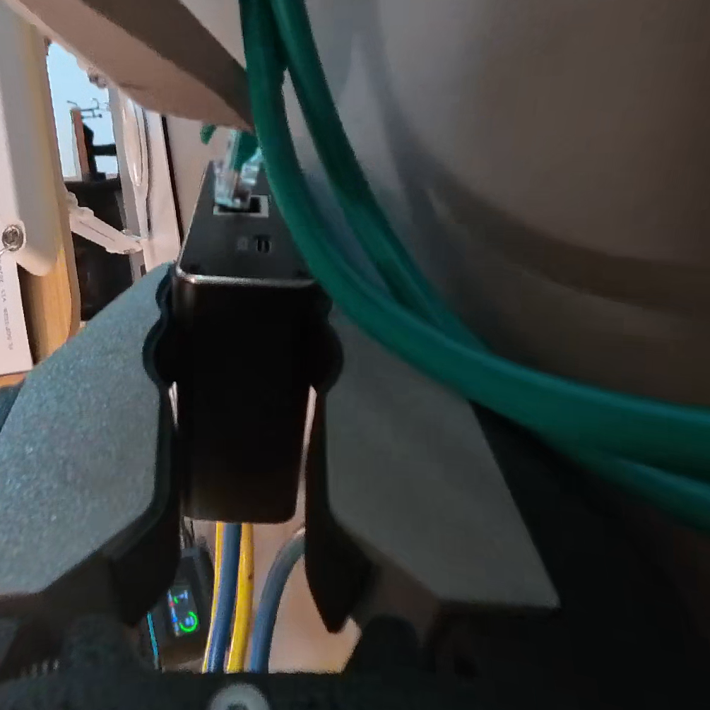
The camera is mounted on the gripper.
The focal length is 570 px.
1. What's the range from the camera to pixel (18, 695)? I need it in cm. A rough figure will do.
5
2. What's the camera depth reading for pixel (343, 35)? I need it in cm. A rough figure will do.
13
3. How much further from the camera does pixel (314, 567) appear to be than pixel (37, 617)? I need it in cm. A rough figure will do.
2
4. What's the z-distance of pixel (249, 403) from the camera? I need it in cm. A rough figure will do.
11
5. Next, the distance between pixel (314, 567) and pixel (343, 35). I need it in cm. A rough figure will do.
12
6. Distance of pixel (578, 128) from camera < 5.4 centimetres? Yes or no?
No
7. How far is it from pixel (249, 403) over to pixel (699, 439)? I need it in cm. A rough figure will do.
7
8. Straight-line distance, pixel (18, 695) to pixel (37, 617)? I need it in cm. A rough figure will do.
1
